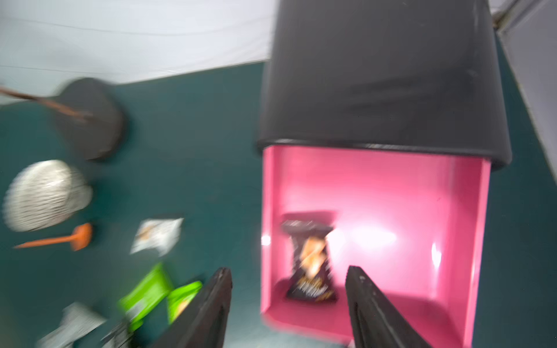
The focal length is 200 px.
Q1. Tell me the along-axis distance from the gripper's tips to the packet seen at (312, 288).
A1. Still 0.062 m.

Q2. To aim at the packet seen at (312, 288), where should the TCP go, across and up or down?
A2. Go 0.028 m to the right and 0.096 m down.

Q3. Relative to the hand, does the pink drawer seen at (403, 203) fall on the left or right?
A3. Right!

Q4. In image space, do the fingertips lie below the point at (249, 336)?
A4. No.

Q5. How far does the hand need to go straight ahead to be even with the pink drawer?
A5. Approximately 0.095 m.

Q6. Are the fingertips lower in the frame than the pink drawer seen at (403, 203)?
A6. Yes.

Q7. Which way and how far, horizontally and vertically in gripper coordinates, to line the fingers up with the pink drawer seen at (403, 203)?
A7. Aligning the claw with the pink drawer seen at (403, 203) in the gripper frame takes 0.116 m to the right and 0.025 m down.

